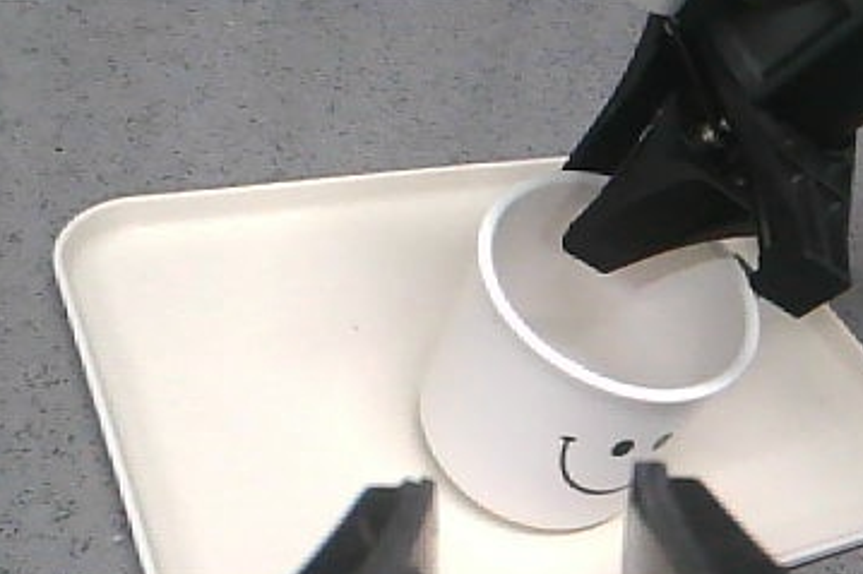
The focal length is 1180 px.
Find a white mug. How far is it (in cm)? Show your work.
Position in the image: (566, 373)
Opposite edges: (461, 293), (680, 423)
Apparent size = √((680 − 461)² + (423 − 293)²) = 255 px
Physical size ≈ 7.5 cm
Depth = focal length × physical size / apparent size = 1180 × 7.5 / 255 = 34.7 cm
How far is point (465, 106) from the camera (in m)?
0.572
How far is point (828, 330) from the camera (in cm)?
50.6
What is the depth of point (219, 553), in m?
0.352
